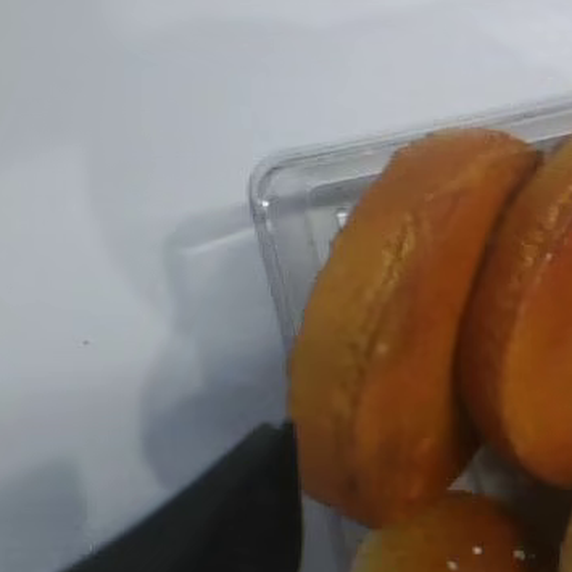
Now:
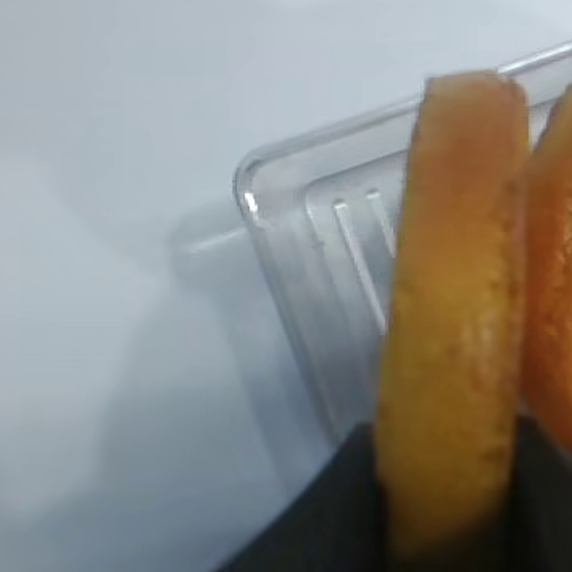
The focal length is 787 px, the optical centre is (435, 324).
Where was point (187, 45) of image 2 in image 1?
out of view
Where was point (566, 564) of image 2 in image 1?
on the gripper
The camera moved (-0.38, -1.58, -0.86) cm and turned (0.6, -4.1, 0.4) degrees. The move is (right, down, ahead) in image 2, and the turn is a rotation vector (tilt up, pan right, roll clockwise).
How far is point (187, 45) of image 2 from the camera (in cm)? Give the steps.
In image 1: out of view, so can't triangulate
Depth by eye ~ 23.2 cm
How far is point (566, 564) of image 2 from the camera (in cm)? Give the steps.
In image 1: it moves with the camera, so can't triangulate
Depth by eye ~ 7.7 cm
